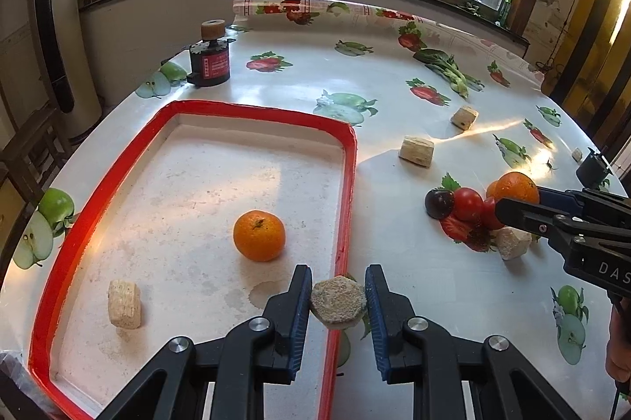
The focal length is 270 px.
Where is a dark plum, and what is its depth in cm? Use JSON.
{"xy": [439, 201], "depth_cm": 22.5}
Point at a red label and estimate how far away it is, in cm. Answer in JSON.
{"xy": [215, 65], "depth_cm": 30.8}
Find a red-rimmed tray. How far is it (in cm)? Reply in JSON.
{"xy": [210, 114], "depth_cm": 25.5}
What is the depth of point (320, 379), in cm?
14.0
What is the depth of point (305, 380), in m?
0.14
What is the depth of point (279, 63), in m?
0.40
